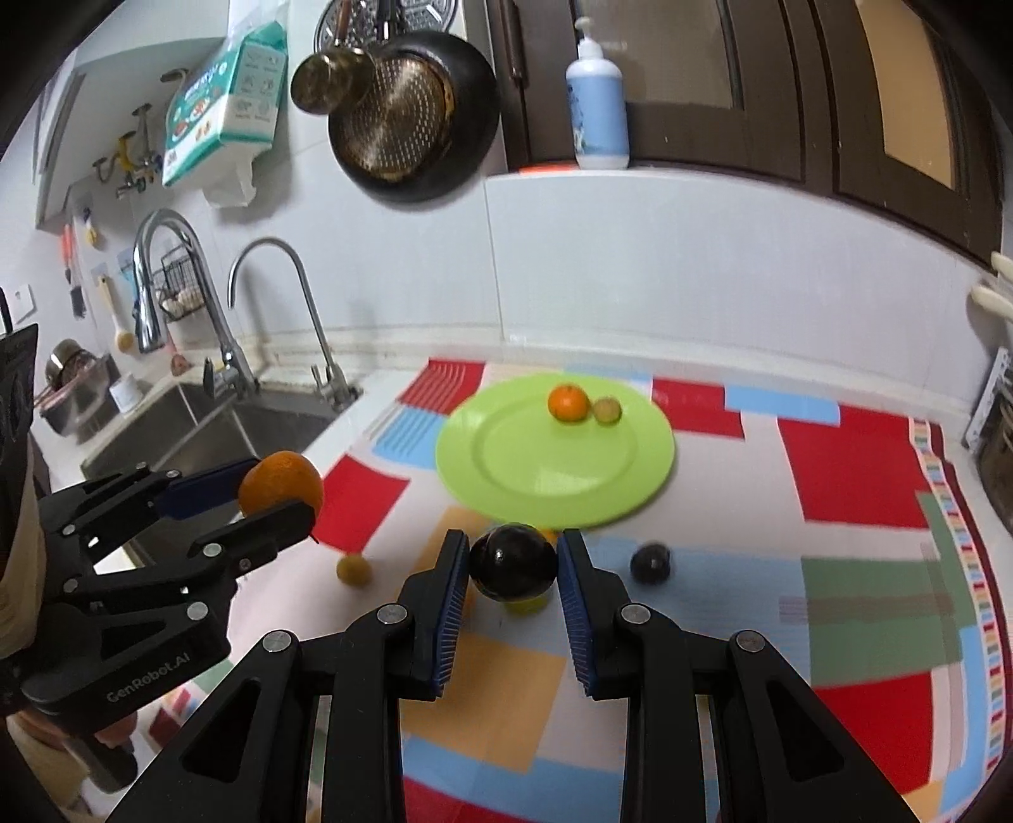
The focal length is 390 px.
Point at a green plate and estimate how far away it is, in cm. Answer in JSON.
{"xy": [515, 464], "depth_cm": 34.8}
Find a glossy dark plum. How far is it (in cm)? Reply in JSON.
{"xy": [511, 564], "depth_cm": 10.9}
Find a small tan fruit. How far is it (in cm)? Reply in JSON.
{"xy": [606, 409], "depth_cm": 36.7}
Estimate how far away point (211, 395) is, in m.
0.52
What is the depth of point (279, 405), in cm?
54.1
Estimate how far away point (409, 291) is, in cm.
47.8
